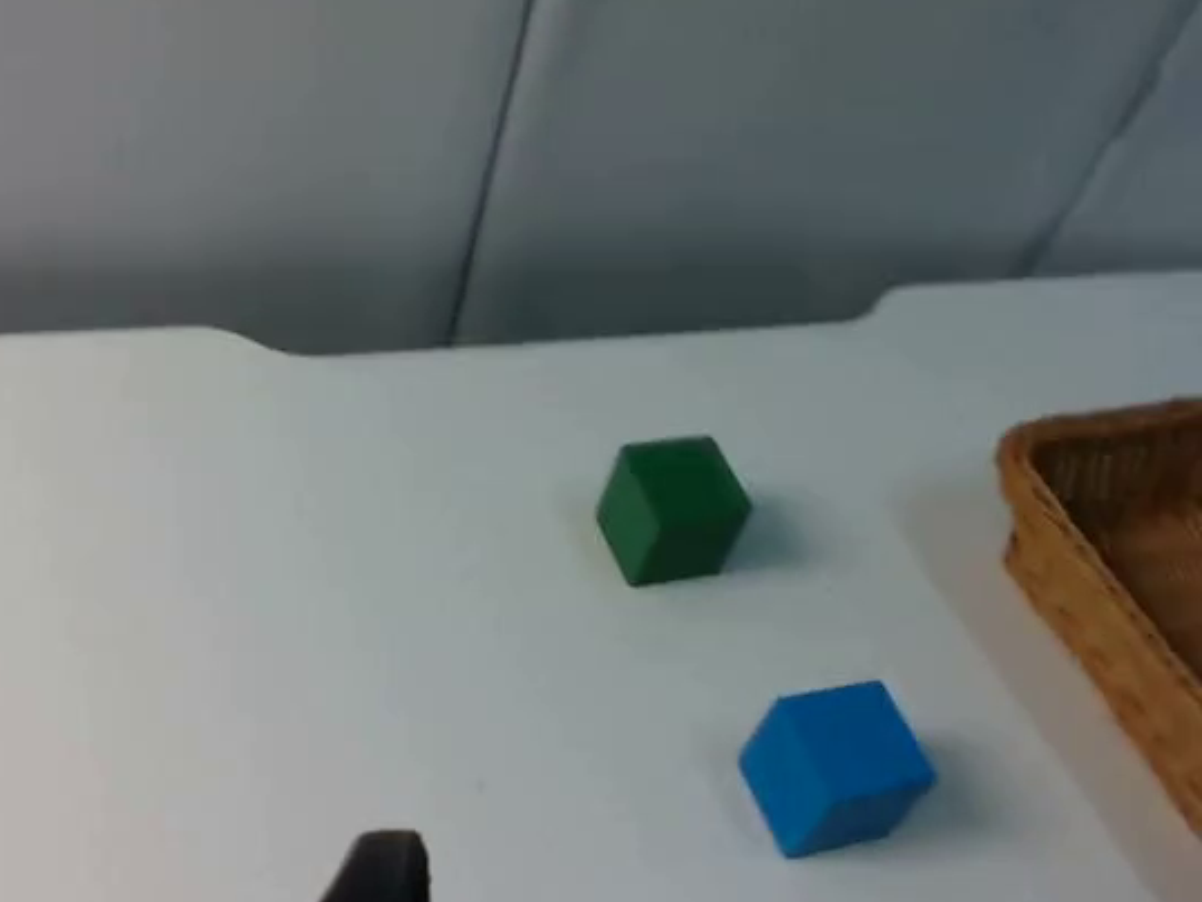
Suppose two copies of the basket located at (1100,485) slid sideways at the same speed in opposite directions. Which way, right or left, is the one that exits the photo last going?

Left.

Suppose the photo fades out column by column, beginning on the left. Is the blue cube located at (836,766) gone before the middle of the picture?

No.

Which side of the image centre is crowded by the blue cube located at (836,766), right or left?

Right.

